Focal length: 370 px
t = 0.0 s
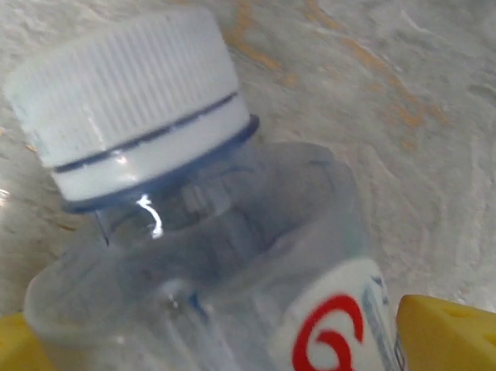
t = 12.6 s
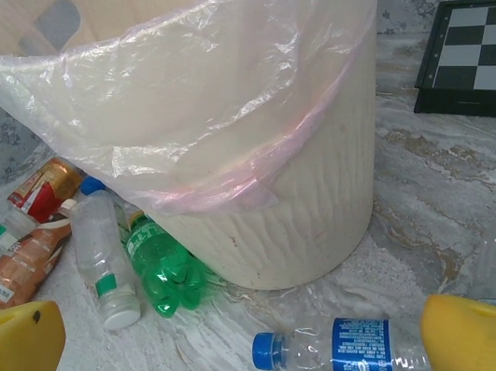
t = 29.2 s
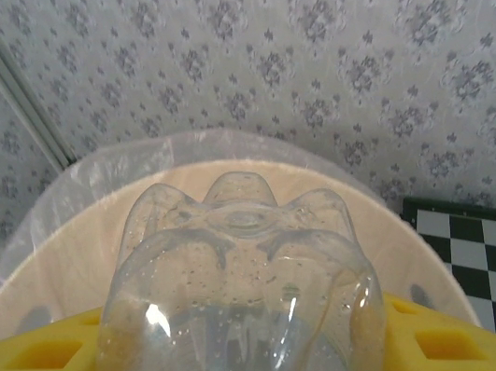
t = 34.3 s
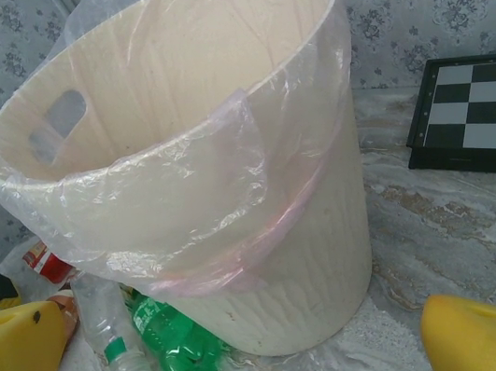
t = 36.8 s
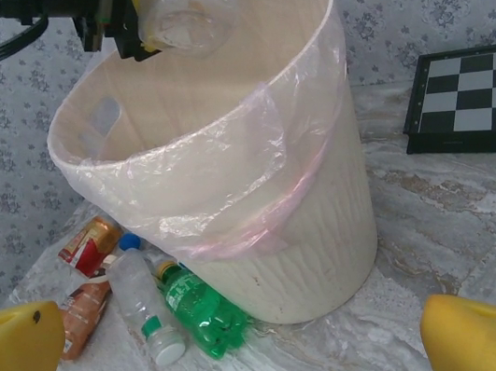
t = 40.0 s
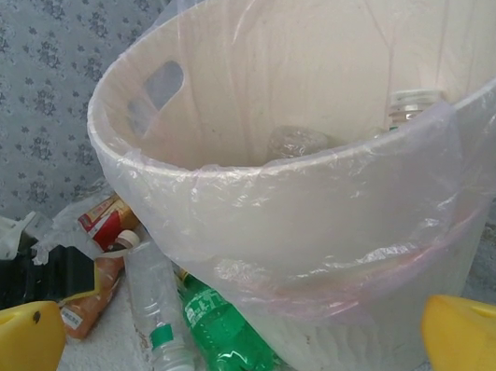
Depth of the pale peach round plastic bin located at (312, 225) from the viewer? Approximately 141 mm.
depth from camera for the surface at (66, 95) Approximately 688 mm.
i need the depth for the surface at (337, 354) Approximately 275 mm.
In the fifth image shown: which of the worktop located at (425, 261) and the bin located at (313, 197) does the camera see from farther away The worktop.
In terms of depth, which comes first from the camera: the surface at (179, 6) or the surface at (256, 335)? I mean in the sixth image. The surface at (179, 6).
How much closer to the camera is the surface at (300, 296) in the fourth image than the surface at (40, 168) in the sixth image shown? 400 mm.
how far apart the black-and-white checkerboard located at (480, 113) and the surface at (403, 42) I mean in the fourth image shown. Approximately 175 mm.
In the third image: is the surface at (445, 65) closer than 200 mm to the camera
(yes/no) No.
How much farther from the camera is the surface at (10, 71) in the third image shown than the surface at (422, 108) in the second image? 183 mm.
